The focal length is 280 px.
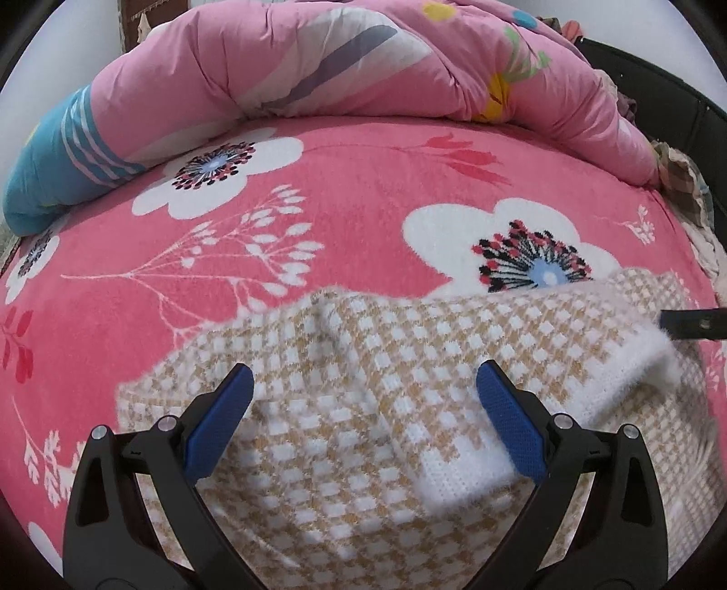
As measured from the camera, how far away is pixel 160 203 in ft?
0.90

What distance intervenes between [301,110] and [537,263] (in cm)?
41.5

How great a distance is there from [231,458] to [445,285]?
6.66 inches

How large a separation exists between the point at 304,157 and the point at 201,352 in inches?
10.44

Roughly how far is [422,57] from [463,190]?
0.794ft

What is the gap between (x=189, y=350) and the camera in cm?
13.3

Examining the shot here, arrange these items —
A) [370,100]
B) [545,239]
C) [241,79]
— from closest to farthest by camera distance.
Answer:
[545,239], [241,79], [370,100]

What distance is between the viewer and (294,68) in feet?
0.99

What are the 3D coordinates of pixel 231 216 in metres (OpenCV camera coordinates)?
(-0.131, -0.072, 0.245)

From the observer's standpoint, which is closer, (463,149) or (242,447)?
(242,447)

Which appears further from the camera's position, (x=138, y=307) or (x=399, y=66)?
(x=399, y=66)

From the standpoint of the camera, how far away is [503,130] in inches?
16.10

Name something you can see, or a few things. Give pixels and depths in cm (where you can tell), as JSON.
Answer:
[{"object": "sweater", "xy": [364, 408]}, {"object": "pink quilt", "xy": [318, 68], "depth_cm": 31.1}, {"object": "bed", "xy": [364, 181], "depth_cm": 27.4}]

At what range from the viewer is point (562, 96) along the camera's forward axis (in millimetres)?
313

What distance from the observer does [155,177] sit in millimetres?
323

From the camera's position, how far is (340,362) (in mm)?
126

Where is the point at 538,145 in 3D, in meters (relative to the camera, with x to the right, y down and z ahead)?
(0.316, -0.263, 0.389)

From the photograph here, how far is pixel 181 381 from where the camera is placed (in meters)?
0.12
